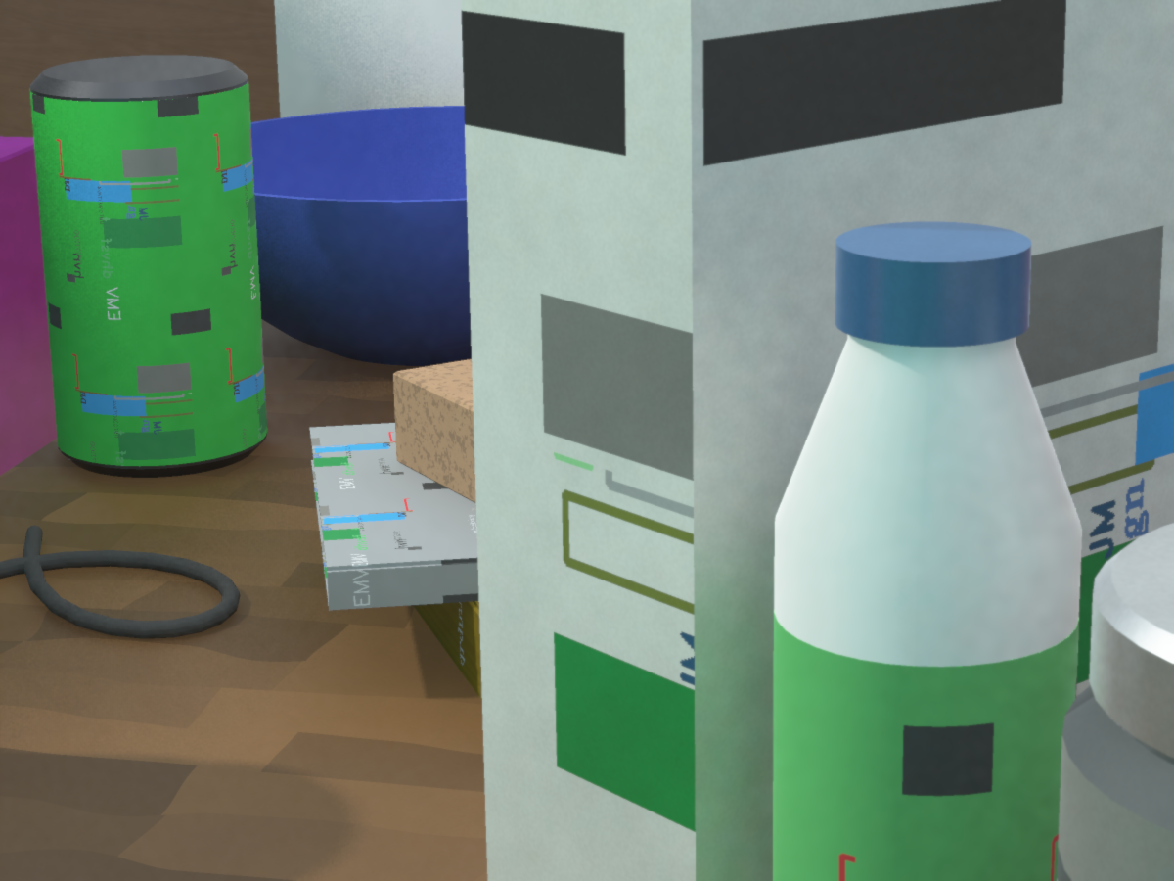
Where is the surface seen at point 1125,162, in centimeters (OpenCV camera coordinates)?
(10.1, -5.2, 48.5)

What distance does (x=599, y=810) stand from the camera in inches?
18.39

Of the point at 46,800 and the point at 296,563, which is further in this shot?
the point at 296,563

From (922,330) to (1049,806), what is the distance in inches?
3.15

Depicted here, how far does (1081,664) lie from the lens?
0.509m

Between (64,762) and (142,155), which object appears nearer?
(64,762)

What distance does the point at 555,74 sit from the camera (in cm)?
43.6

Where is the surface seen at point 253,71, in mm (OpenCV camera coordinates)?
(-540, -598, 4193)

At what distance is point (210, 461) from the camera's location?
0.798m

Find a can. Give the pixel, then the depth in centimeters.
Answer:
[151,262], 77.5 centimeters

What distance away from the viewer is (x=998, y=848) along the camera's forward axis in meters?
0.403

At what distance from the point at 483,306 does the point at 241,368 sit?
34.7 centimetres

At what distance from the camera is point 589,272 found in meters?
0.439

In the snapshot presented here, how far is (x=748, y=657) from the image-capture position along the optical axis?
1.464 feet

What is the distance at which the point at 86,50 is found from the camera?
4446 mm

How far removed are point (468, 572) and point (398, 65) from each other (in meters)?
0.470

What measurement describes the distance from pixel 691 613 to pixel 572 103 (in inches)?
3.46

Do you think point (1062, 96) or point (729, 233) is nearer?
point (729, 233)
